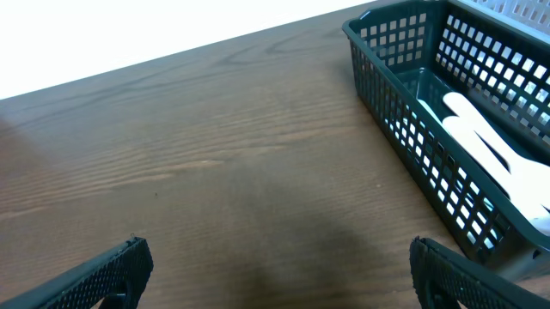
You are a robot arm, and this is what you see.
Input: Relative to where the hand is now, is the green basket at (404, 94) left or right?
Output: right
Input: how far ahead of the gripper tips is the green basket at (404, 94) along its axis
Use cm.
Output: 14.4 cm
